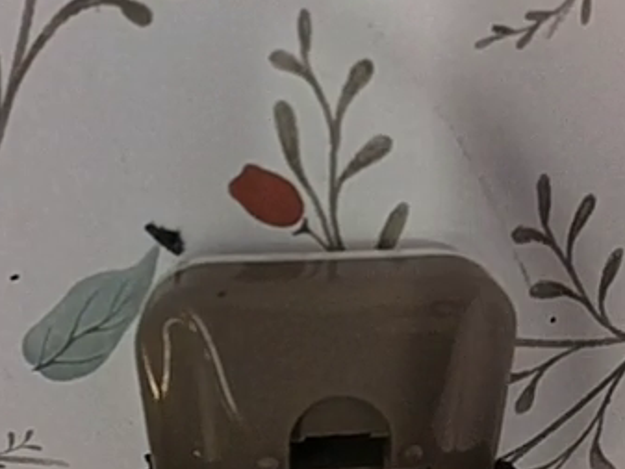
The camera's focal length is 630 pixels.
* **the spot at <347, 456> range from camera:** 0.075 meters
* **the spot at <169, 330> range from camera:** 0.073 meters
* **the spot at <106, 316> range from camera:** 0.090 meters
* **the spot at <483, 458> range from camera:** 0.080 meters
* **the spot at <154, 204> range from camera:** 0.085 meters
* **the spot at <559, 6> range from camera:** 0.079 meters
